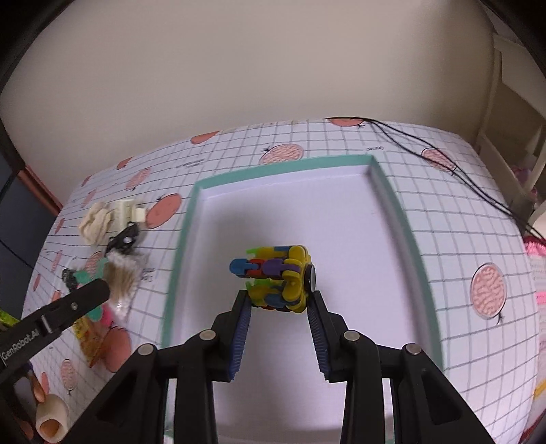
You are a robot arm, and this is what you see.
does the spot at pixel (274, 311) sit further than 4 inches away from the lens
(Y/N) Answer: Y.
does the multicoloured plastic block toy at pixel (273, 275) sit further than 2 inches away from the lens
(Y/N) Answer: Y.
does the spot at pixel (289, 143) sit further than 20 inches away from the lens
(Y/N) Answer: N.
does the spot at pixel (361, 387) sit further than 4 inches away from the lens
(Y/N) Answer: N.
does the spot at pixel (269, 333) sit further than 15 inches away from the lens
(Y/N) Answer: N.
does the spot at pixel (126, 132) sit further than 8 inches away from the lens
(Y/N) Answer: Y.
